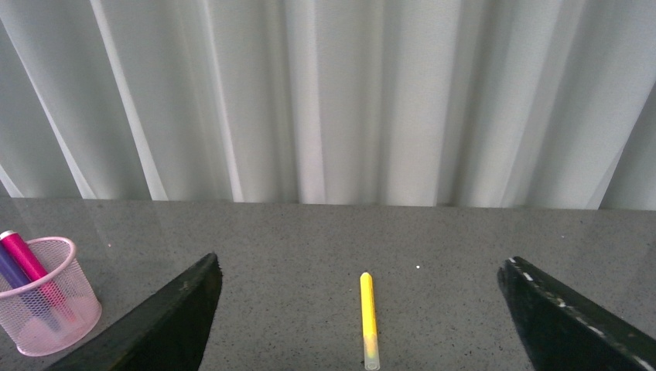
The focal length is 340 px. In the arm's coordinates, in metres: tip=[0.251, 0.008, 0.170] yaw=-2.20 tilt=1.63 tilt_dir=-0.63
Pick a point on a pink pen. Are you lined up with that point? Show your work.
Pink pen: pixel (17, 247)
Where the gripper would land if it went straight down: below the picture
Error right in the picture ≈ -0.359 m
Error up in the picture ≈ 0.220 m
Picture right, in the arm's axes = (cos(yaw), sin(yaw)) = (cos(-2.20), sin(-2.20)) = (-0.589, -0.808)
Picture up, in the arm's axes = (-sin(yaw), cos(yaw)) = (0.808, -0.589)
Move = error right × picture right + error up × picture up = -0.359 × (-0.589, -0.808) + 0.220 × (0.808, -0.589) = (0.389, 0.160) m
Target = tip + move = (0.251, 0.008) + (0.389, 0.160) = (0.640, 0.168) m
Distance to move = √(0.389² + 0.160²) = 0.421 m
Lined up (within 0.02 m)? 0.421 ≥ 0.02, so no
